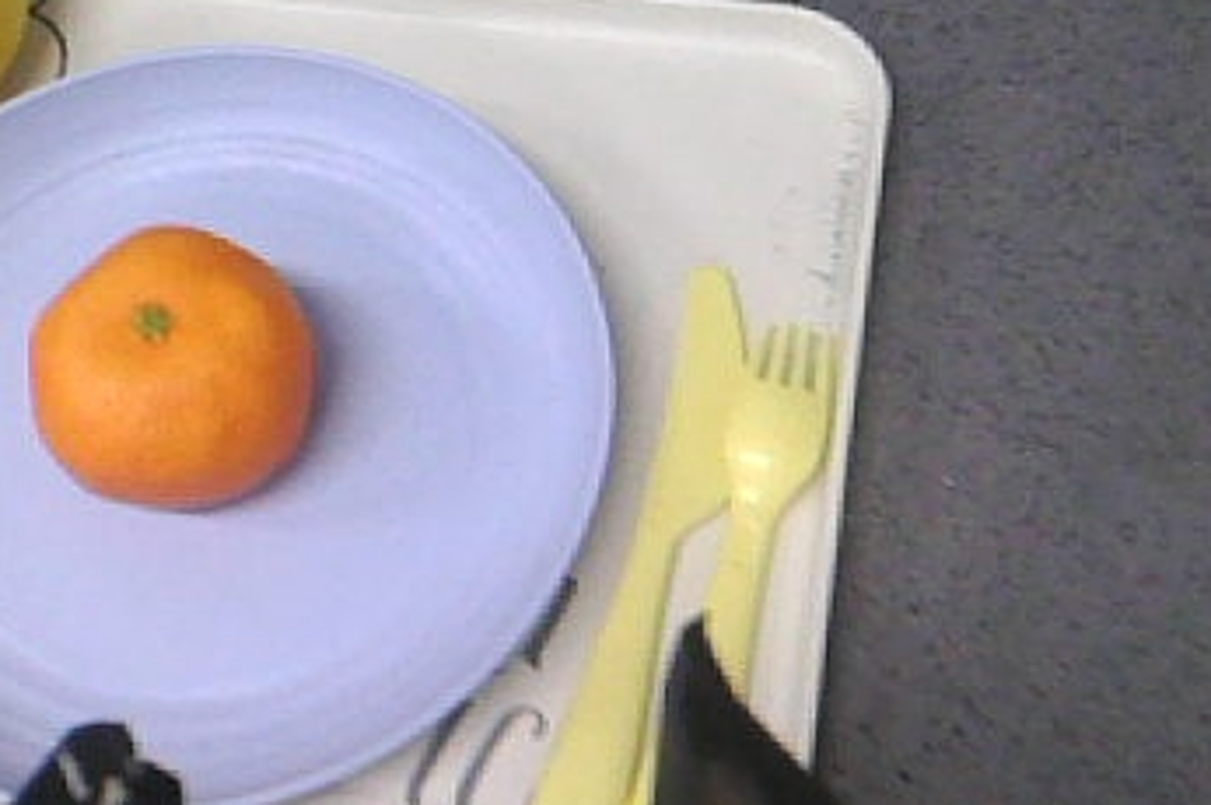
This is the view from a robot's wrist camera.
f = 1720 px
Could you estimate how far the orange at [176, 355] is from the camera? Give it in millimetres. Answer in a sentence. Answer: From the viewpoint of this photo, the orange at [176, 355] is 412 mm away.
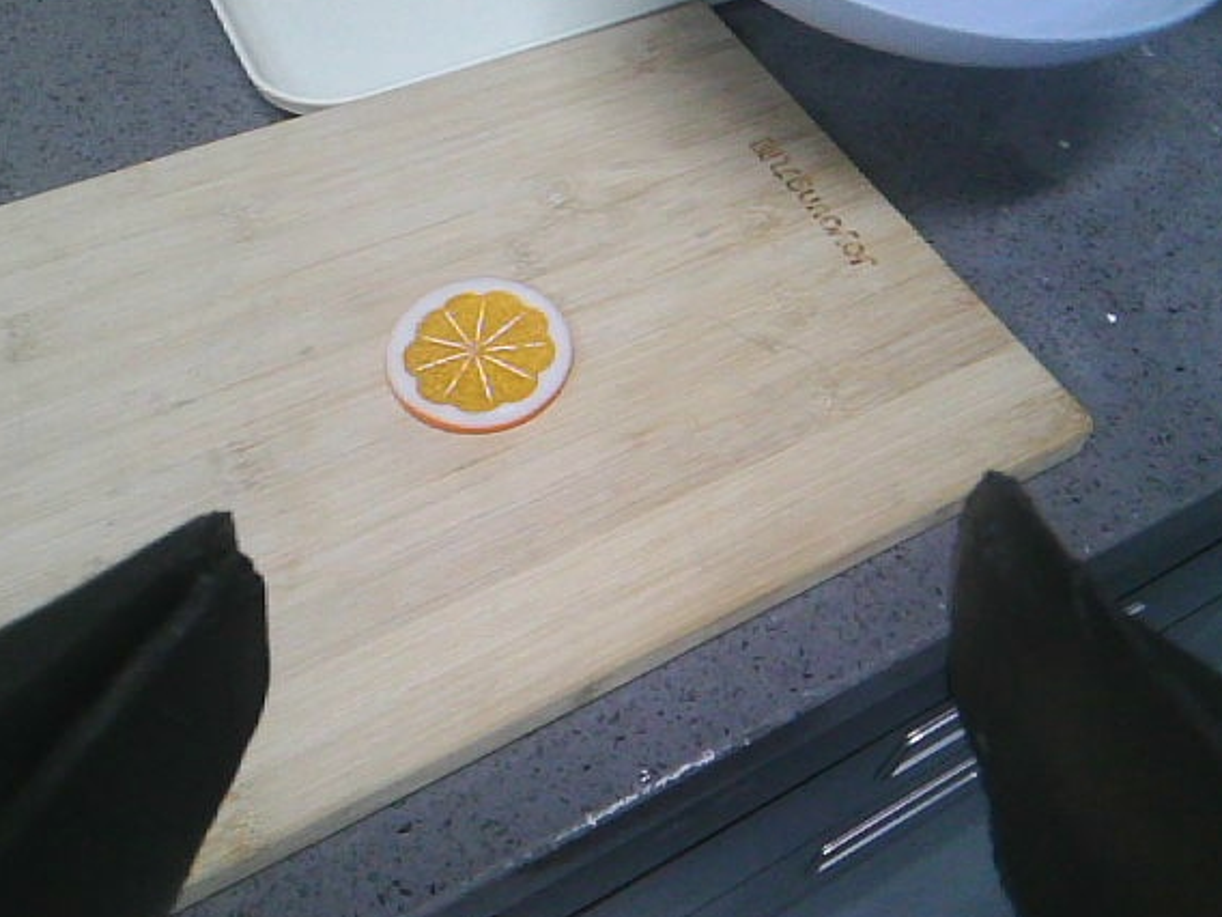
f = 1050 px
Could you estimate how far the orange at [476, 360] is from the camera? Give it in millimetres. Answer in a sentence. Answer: From the viewpoint of this photo, the orange at [476, 360] is 326 mm away.
